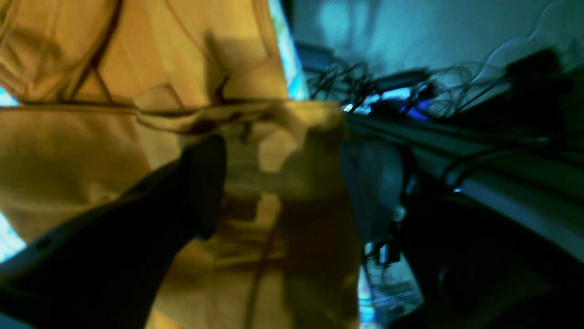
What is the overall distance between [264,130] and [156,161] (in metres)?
0.059

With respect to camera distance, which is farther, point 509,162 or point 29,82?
point 509,162

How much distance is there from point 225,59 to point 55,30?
0.081 m

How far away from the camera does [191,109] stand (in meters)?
0.134

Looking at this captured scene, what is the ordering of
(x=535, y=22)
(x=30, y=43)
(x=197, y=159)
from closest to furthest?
(x=197, y=159), (x=30, y=43), (x=535, y=22)

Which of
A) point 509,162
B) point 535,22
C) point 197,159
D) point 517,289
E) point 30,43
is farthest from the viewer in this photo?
point 535,22

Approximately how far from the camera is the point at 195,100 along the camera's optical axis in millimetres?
134

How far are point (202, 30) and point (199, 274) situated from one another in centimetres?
12.6

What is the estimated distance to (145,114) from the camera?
126 millimetres

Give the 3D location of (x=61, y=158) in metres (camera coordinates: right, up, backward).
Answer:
(-0.117, 0.004, -0.122)

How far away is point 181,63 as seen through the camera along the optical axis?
130 mm

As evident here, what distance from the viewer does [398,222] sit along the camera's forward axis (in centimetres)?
7.9

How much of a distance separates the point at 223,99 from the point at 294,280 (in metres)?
0.107

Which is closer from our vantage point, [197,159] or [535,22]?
[197,159]

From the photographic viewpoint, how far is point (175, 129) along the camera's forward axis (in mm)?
123

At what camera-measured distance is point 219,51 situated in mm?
128

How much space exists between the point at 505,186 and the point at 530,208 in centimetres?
2.0

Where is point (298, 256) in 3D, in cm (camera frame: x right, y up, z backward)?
(0.1, -5.1, -14.2)

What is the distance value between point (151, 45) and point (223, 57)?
0.138ft

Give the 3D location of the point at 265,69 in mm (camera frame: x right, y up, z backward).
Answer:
(-17, 52, -133)

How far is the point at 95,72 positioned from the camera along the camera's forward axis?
136 millimetres

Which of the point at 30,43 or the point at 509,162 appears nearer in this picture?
the point at 30,43

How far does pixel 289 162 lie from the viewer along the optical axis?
13.8cm
